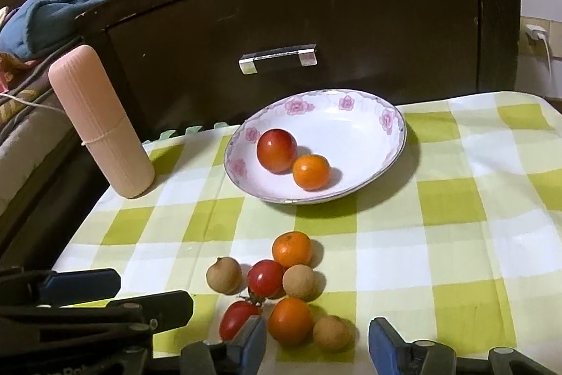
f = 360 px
1. If you need the shorter item, which of the longan or the tall pink ribbed container at (102, 121) should you not choose?
A) the tall pink ribbed container
B) the longan
A
2. Would the tall pink ribbed container at (102, 121) fit inside a box that only just holds the longan?
A) yes
B) no
B
